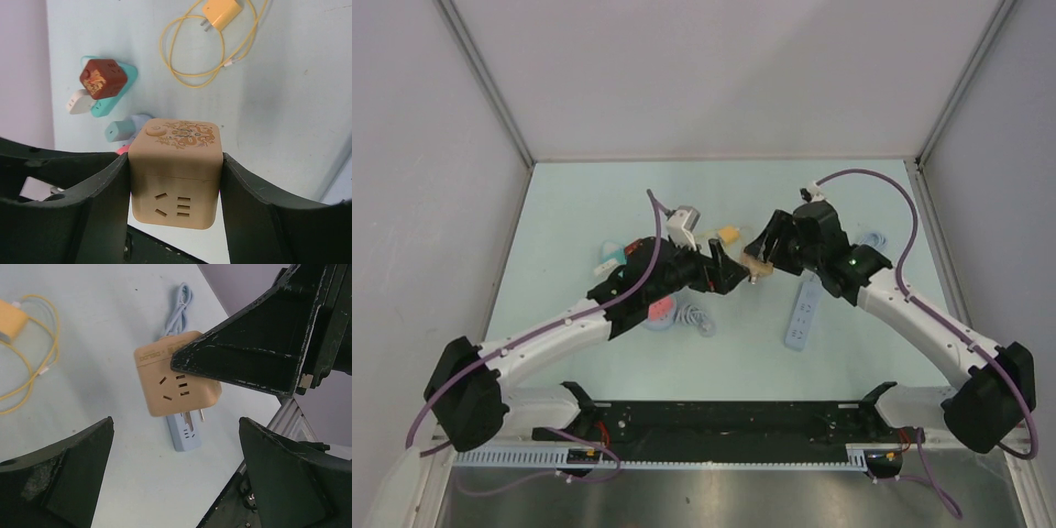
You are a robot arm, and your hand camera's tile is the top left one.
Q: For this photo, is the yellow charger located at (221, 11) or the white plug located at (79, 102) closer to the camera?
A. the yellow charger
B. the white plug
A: A. the yellow charger
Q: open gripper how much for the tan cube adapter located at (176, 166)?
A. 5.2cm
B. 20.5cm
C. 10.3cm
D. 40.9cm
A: A. 5.2cm
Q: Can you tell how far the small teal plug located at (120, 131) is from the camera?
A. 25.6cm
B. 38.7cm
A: B. 38.7cm
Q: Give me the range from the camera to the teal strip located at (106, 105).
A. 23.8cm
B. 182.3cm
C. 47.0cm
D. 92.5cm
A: C. 47.0cm
